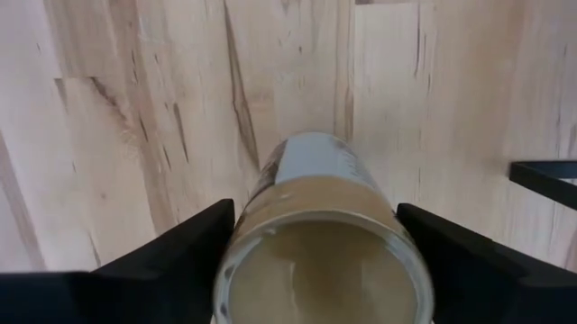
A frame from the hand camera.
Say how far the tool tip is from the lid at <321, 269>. 3.5 cm
